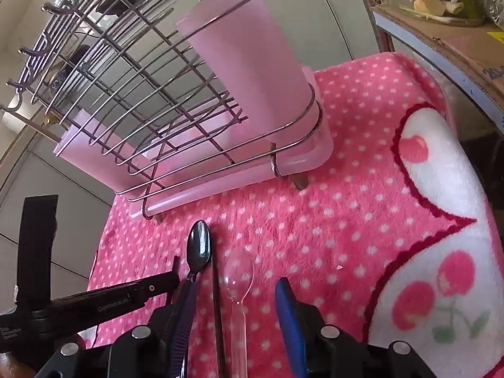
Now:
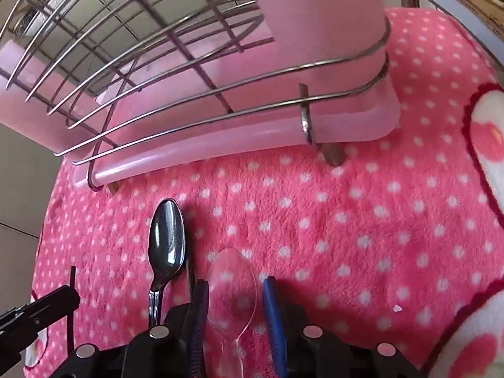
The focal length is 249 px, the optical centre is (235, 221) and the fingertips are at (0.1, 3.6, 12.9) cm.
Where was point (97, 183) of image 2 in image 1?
[149, 214]
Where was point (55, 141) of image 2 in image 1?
[118, 184]
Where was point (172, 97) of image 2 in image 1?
[198, 157]
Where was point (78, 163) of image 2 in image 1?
[134, 200]
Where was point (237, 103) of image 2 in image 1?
[236, 158]
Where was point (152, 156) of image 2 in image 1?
[187, 193]
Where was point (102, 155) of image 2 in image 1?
[152, 194]
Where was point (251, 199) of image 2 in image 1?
[251, 216]
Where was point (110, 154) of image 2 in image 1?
[159, 193]
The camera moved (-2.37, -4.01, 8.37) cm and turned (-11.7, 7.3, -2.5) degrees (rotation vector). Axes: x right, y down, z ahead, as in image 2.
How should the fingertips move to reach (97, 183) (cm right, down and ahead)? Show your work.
In image 1: (149, 214)
Lens distortion: too large to triangulate
Estimated depth ~ 18.3 cm
Right of the camera ~ -11.5 cm
Down from the camera ~ -3.2 cm
Offset = (right, down, depth) - fingertips = (-11.5, -3.2, 18.3) - (0.1, 3.6, 12.9) = (-11.6, -6.8, 5.4) cm
Is that point where the fingertips would close? no
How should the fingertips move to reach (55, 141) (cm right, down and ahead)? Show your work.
In image 1: (118, 184)
Lens distortion: too large to triangulate
Estimated depth ~ 15.9 cm
Right of the camera ~ -15.0 cm
Down from the camera ~ -6.6 cm
Offset = (right, down, depth) - fingertips = (-15.0, -6.6, 15.9) - (0.1, 3.6, 12.9) = (-15.1, -10.2, 3.0) cm
Is that point where the fingertips would close? no
